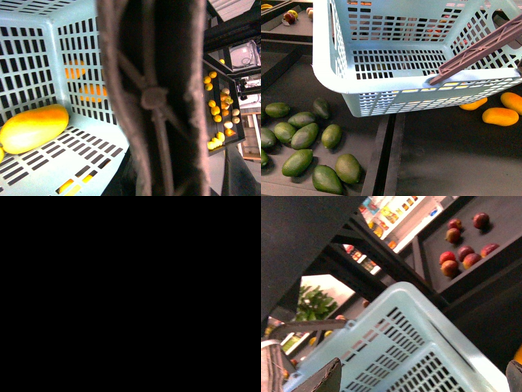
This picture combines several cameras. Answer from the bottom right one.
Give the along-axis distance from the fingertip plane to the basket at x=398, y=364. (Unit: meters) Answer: That'd be 0.299m.
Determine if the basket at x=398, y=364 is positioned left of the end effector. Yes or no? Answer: yes
